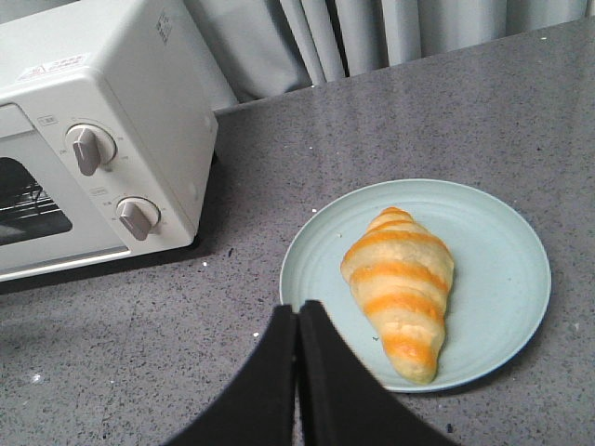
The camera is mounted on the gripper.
gripper to the bread at [397, 269]: go left or go right?
A. right
B. left
A.
How far would the fingers have to move in a straight line to touch the pale green plate at [503, 278]?
A. 27.8 cm
B. 14.4 cm
C. 53.8 cm
A.
Determine if the end effector, advanced 10 cm along its pointing direction, would still be short of the bread at [397, 269].
A. No
B. Yes
B.
